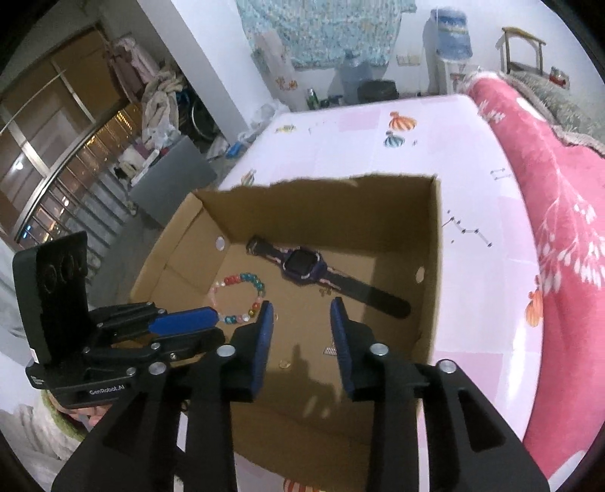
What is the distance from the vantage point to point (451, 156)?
0.968 feet

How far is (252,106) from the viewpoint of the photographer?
154.0 centimetres

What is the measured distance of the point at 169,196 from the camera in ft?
4.445

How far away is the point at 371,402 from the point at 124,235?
241.1 centimetres

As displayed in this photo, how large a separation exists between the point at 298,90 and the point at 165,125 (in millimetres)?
1074

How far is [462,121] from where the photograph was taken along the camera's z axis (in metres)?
0.323

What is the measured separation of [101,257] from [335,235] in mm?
2552

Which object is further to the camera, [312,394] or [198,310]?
[312,394]

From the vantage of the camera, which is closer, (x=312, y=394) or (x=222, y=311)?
(x=312, y=394)

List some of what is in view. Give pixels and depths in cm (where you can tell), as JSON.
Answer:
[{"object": "watch", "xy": [303, 261], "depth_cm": 27.7}, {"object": "pink bedspread", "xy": [567, 212]}, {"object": "box", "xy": [321, 204], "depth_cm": 23.0}, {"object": "gold ring", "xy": [284, 364]}, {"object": "table", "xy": [473, 303], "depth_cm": 18.0}]

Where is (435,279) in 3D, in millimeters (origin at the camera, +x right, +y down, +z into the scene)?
(78, 17, 117)

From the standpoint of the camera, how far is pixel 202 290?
1.042 ft

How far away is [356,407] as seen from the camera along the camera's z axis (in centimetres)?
17.8

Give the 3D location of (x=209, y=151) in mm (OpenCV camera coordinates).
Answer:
(-785, -852, 1786)

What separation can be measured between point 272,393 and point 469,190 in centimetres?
35.2

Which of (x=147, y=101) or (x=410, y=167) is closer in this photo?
(x=410, y=167)

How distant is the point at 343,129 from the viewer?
45.6cm

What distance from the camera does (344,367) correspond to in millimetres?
75
